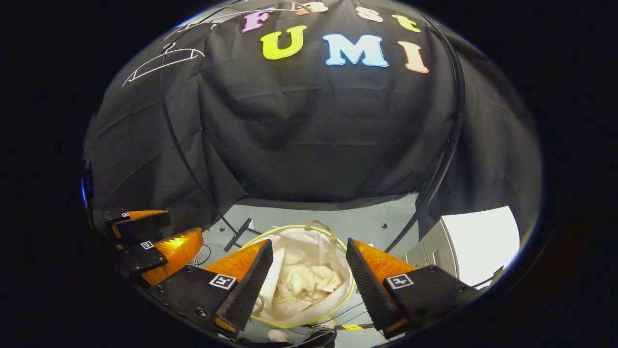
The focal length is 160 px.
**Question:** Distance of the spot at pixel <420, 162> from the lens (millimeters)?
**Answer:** 852 mm

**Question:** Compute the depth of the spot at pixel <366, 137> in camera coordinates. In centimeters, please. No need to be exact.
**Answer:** 80 cm

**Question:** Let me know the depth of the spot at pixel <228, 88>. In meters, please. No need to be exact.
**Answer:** 0.69 m

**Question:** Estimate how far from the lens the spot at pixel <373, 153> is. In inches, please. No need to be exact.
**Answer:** 34 in

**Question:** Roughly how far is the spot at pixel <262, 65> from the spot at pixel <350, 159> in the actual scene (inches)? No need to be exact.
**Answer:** 32 in

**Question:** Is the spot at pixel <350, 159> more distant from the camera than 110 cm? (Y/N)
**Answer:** N

